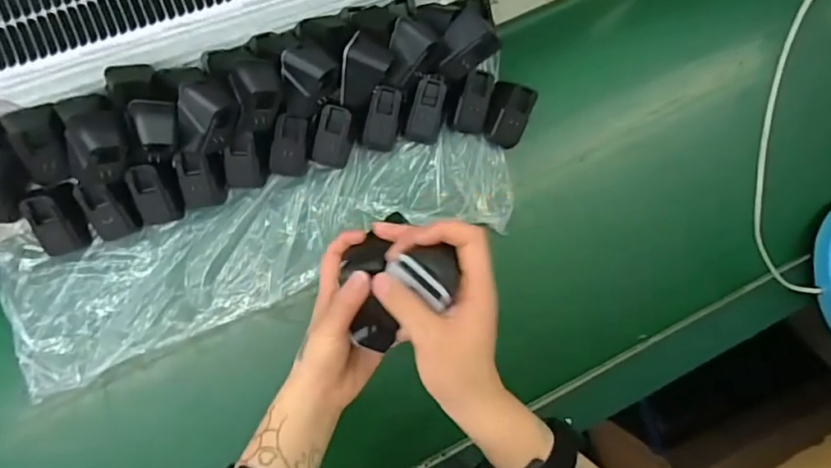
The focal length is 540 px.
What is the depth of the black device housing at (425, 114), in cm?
57.6
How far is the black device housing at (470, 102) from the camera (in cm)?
58.5
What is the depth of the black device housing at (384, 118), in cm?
57.1
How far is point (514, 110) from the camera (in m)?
0.573
